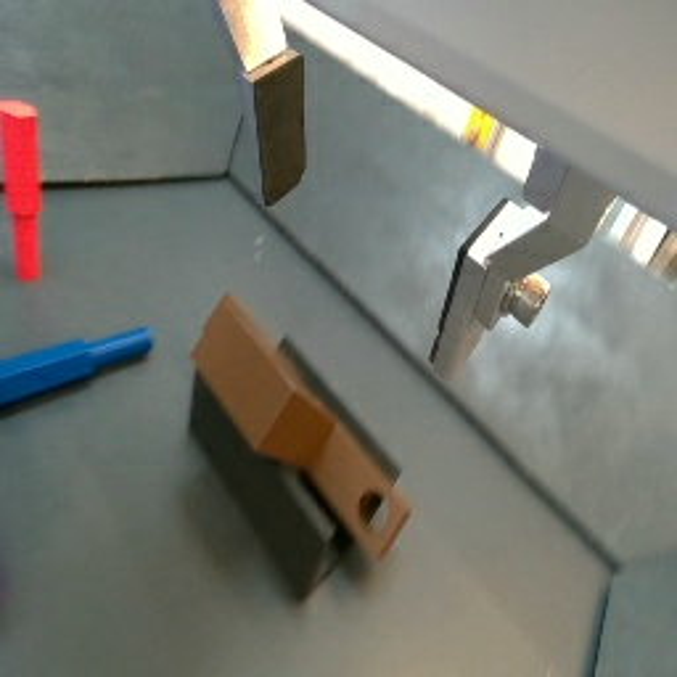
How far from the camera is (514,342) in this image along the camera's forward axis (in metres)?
0.411

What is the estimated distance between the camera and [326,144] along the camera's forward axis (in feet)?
1.778

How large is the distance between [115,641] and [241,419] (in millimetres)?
99

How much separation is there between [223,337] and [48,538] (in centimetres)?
12.0

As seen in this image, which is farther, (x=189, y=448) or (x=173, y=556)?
(x=189, y=448)

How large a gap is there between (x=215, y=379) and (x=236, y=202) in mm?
356

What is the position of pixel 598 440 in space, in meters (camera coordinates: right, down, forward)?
(0.241, 0.067, 0.369)

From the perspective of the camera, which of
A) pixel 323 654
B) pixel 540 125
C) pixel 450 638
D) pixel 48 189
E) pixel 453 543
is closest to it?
pixel 540 125

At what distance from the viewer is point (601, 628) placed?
0.987 ft

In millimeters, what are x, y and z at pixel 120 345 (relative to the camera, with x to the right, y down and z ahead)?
(-150, 2, 295)

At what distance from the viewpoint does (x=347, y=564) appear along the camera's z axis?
265 millimetres

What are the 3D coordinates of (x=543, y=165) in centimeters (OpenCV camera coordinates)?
(4.5, -2.8, 8.7)

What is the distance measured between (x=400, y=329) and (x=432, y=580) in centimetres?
21.3

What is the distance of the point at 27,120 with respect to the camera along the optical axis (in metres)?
0.277

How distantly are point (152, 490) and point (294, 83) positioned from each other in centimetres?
19.8

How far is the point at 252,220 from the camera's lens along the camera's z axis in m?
0.520

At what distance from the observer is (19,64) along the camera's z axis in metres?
0.394

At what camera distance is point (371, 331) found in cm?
44.9

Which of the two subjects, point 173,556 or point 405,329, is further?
point 405,329

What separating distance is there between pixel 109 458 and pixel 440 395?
297 mm

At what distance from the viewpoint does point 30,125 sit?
0.280 metres

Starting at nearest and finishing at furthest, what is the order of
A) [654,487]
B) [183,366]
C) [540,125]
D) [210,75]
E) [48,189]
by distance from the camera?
[540,125] → [183,366] → [654,487] → [48,189] → [210,75]

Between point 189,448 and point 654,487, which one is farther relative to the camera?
point 654,487
